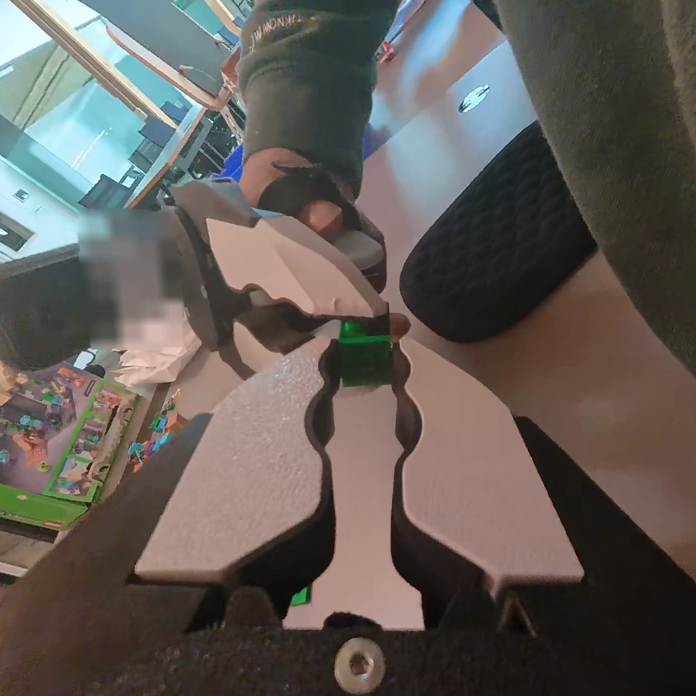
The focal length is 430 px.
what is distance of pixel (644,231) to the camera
The camera is 14.5 cm from pixel (644,231).
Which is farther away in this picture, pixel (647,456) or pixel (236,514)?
Pixel (647,456) is the farther one.
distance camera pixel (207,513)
It's about 7.1 cm away.
